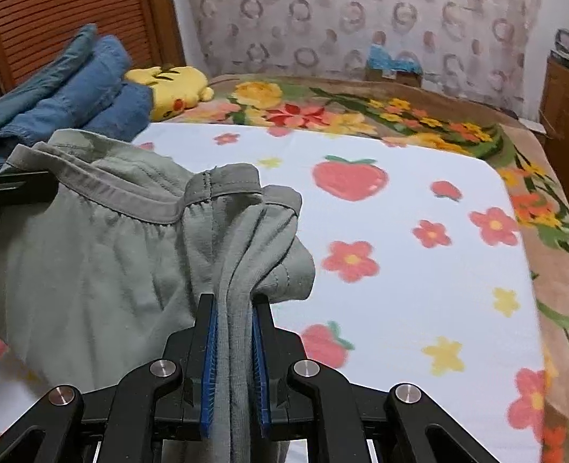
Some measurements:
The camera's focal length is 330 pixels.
Operator: How much more distant than the spot at (74, 401) is the spot at (243, 105) in centimeters? Round it. Spell it out.
Robot: One hundred fourteen centimetres.
Operator: Checking: how far is the spot at (379, 99) from my camera right now in centimeters? Round it. Spell it out.
Robot: One hundred twenty-two centimetres.
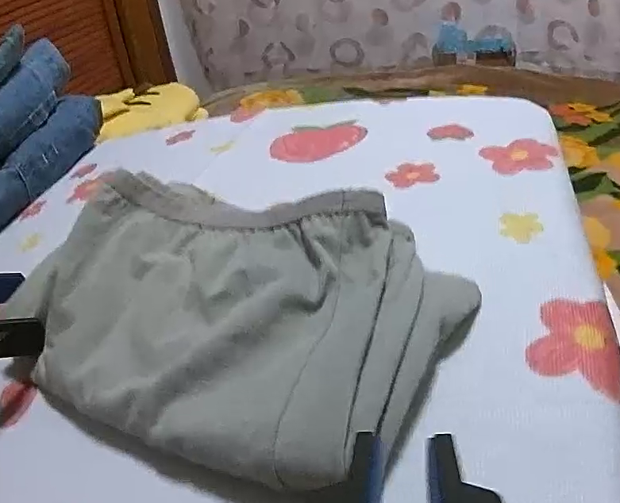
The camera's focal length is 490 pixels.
Operator: How much more distant than the spot at (182, 428) is the spot at (5, 186) in centimeters? Round it. Spell it out.
Robot: Twenty-seven centimetres.
Operator: Checking: how far is the spot at (588, 284) from my camera right now in centimeters? Round it. Spell it out.
Robot: Twenty centimetres.
